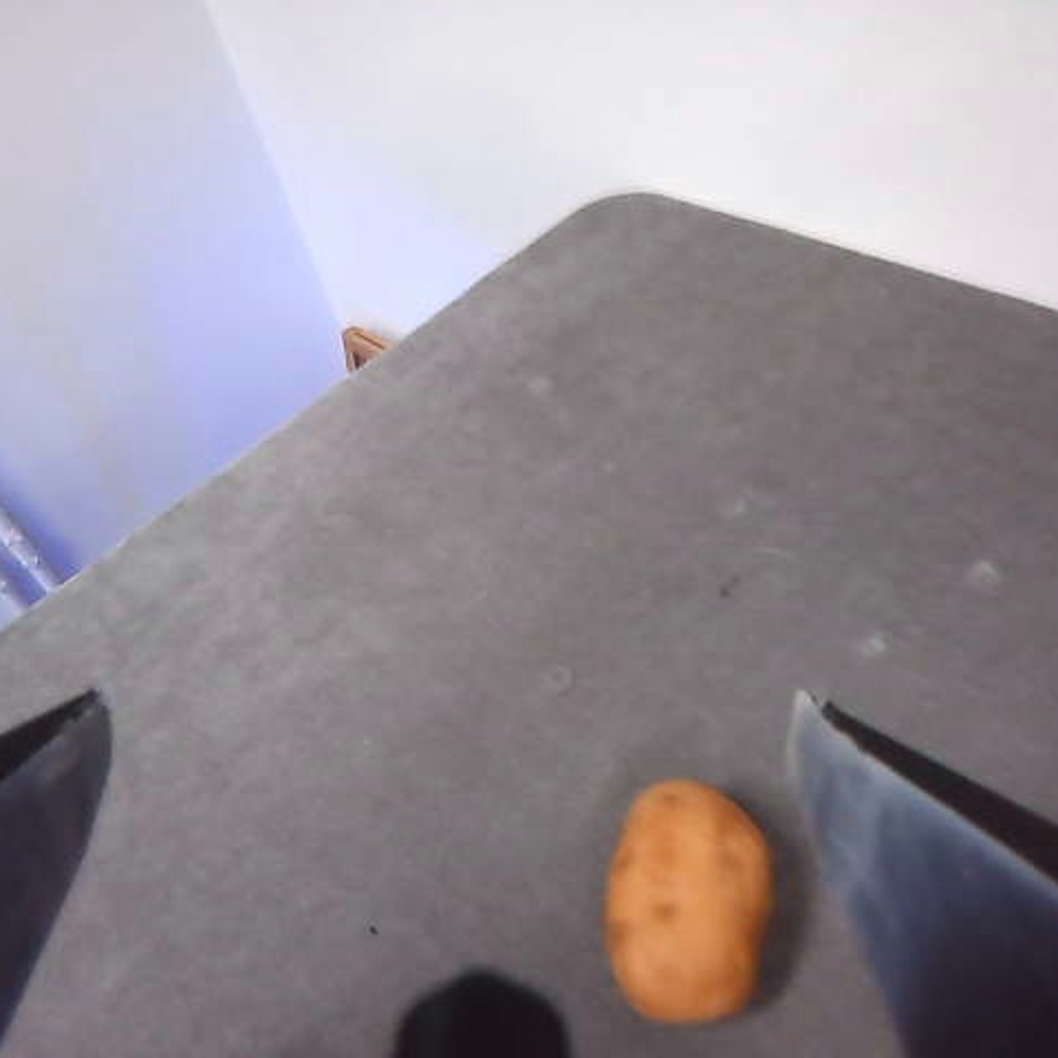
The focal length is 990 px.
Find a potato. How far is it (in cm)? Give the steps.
Position in the image: (688, 876)
Opposite edges: (606, 887), (769, 919)
Size in the image = √((769 − 606)² + (919 − 887)²) = 166 px
True size ≈ 6.1 cm
Depth = focal length × true size / size in the image = 990 × 6.1 / 166 = 36.4 cm
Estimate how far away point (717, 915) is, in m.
0.37
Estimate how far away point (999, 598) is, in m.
0.48
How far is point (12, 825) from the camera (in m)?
0.10
